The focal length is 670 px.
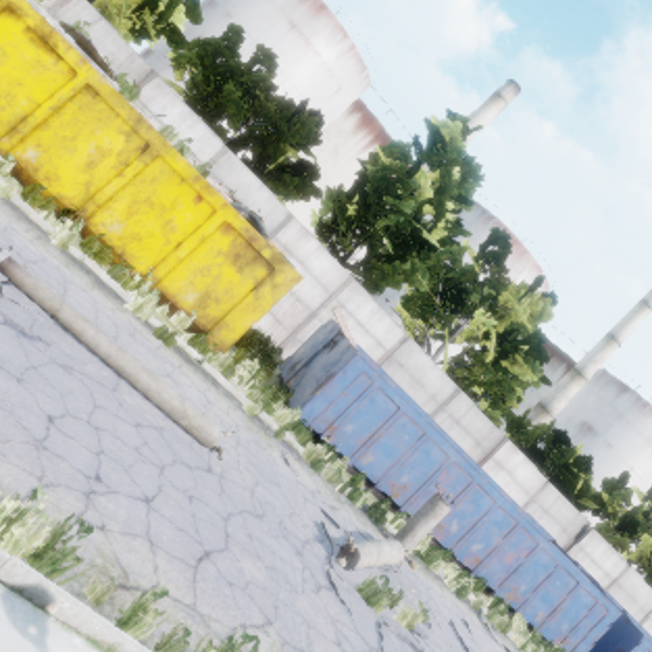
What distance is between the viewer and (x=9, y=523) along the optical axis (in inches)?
207

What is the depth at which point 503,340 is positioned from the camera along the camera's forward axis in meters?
26.5

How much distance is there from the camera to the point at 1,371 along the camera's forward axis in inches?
294

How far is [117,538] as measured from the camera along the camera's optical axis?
6.56m

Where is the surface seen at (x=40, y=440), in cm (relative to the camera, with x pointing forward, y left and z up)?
(694, 258, -105)

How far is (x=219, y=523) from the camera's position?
28.0 feet

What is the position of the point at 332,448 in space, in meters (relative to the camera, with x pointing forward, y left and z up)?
(16.96, -0.29, -3.02)

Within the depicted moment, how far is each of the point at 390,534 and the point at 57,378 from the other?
878 centimetres

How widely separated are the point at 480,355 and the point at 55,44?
1749 centimetres

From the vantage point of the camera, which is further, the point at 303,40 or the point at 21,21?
the point at 303,40

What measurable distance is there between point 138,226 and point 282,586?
29.2 feet

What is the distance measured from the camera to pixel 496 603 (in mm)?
16982

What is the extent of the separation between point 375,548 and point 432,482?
6147mm

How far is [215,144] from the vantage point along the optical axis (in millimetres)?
21640

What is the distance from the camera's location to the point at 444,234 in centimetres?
2545

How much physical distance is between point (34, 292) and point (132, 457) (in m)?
2.85

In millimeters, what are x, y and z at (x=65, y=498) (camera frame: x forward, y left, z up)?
(6446, 2182, -1489)

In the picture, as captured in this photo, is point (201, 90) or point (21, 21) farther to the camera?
point (201, 90)

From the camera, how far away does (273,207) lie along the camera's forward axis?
22.3 m

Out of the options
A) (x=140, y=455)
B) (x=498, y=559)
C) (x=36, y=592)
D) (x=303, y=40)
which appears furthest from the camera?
(x=303, y=40)

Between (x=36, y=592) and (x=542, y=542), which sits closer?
(x=36, y=592)

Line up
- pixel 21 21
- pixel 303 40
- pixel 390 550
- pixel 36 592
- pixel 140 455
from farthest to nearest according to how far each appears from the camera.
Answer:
pixel 303 40 → pixel 21 21 → pixel 390 550 → pixel 140 455 → pixel 36 592

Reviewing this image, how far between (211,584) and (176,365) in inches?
238
